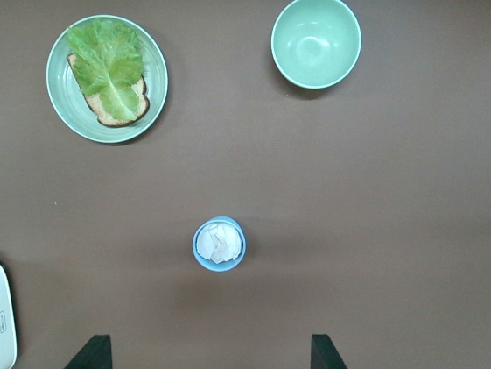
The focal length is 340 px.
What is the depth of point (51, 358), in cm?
65.1
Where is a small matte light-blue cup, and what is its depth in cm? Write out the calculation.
Location: (224, 266)
Endpoints: (207, 221), (231, 268)
Apparent size = √((231 − 207)² + (268 − 221)²) = 53 px
Physical size ≈ 8.1 cm
Distance = focal length × physical size ÷ apparent size = 340 × 8.1 ÷ 53 = 52.0 cm
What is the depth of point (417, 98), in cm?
56.2
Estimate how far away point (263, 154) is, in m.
0.583
